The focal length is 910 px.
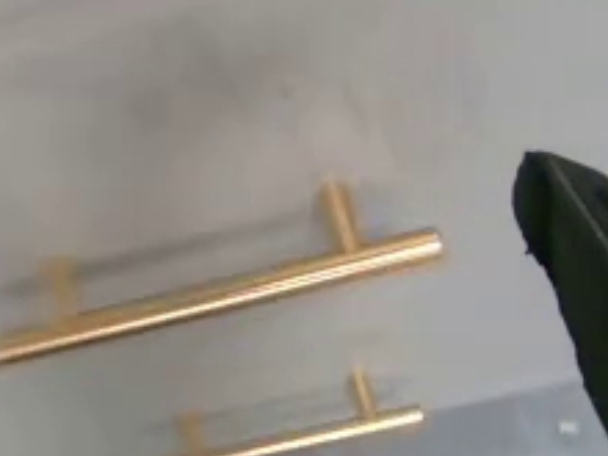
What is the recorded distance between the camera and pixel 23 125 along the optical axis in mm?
213

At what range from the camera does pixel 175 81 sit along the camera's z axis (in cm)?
21.4

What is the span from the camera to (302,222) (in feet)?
0.94

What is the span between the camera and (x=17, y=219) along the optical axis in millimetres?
246

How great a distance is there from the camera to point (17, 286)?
278 millimetres

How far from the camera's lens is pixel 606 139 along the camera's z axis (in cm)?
28.8

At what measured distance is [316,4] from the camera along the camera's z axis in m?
0.20
